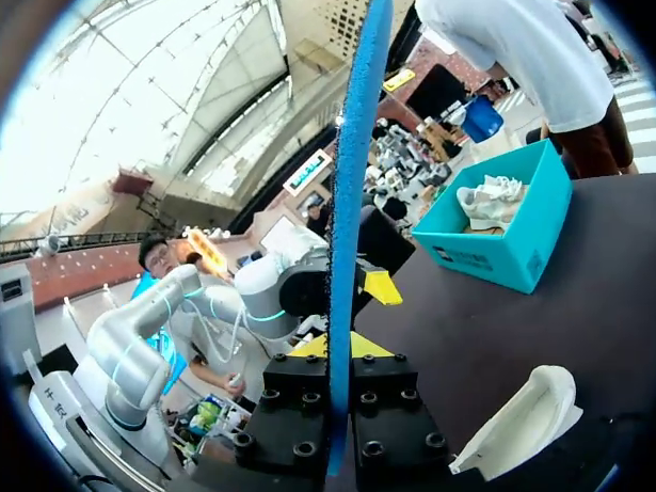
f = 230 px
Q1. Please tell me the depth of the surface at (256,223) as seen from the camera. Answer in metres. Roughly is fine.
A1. 7.5 m, roughly.

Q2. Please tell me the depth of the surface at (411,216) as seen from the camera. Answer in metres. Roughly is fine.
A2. 3.6 m, roughly.

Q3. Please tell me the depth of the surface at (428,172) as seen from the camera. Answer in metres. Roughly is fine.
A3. 4.1 m, roughly.

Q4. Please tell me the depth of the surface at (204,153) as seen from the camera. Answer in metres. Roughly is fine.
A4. 5.1 m, roughly.

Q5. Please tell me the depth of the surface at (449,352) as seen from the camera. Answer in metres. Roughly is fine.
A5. 0.4 m, roughly.

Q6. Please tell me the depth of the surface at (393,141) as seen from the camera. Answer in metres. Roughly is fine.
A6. 4.3 m, roughly.

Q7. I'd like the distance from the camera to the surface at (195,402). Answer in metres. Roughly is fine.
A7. Maybe 1.4 m.

